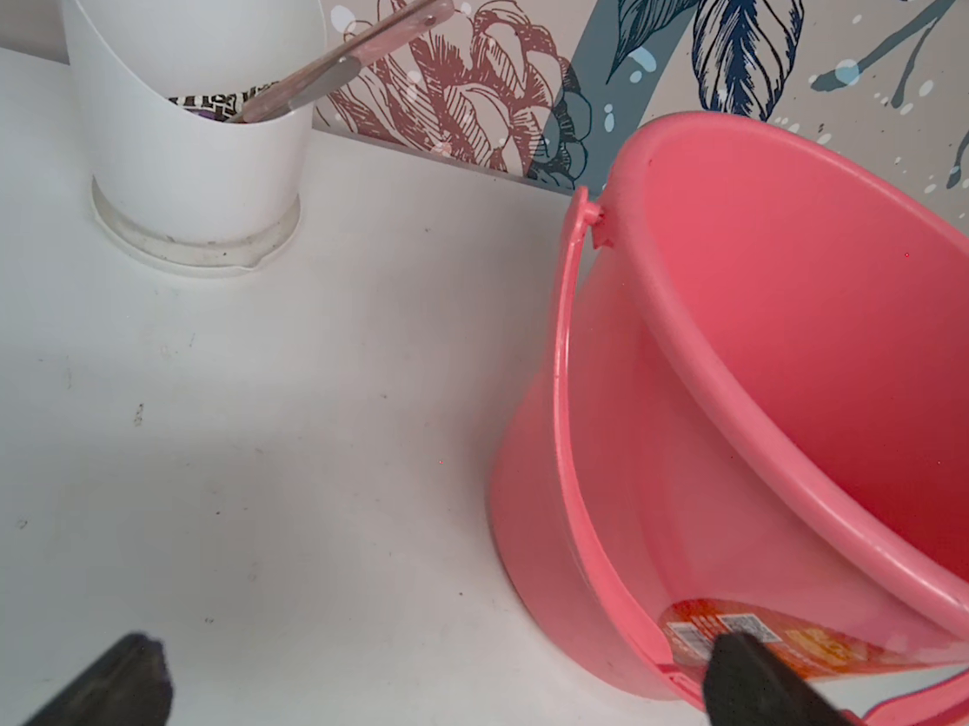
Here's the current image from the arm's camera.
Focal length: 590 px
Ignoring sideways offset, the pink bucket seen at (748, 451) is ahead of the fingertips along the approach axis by 49 mm.
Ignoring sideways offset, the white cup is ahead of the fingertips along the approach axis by 286 mm.
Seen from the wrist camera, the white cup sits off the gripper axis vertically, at 88 mm up.
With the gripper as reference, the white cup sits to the left.
